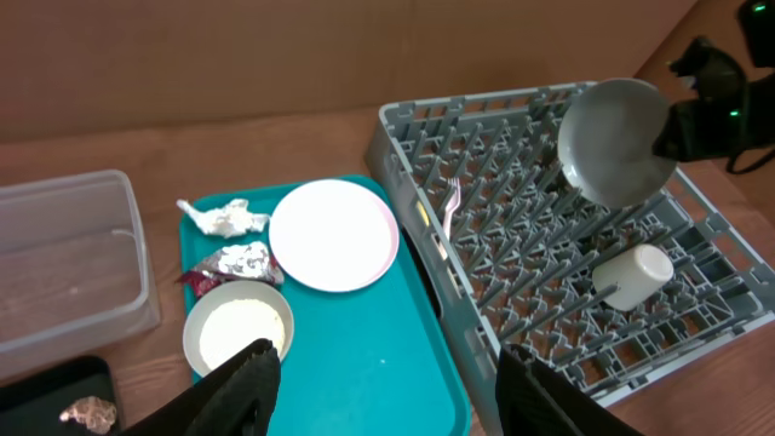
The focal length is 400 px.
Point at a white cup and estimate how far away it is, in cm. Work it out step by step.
Location: (638, 270)
Edge pixels: (620, 254), (648, 297)
Span in pixels = sqrt((648 - 620)^2 + (297 - 254)^2) = 51 px
True span: about 6.7 cm
Distance = focal length * true span / span in pixels = 400 * 6.7 / 51 = 52.5 cm
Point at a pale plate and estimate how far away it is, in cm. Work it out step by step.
Location: (332, 224)
Edge pixels: (269, 235), (399, 235)
Span in pixels = 399 - 269 = 130 px
True span: about 18.7 cm
Distance = focal length * true span / span in pixels = 400 * 18.7 / 130 = 57.5 cm
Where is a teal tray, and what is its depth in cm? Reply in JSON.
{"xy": [369, 383], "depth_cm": 48.4}
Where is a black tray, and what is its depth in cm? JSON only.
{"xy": [36, 399], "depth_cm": 40.9}
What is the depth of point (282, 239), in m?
0.55
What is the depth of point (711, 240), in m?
0.64
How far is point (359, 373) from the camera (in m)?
0.49
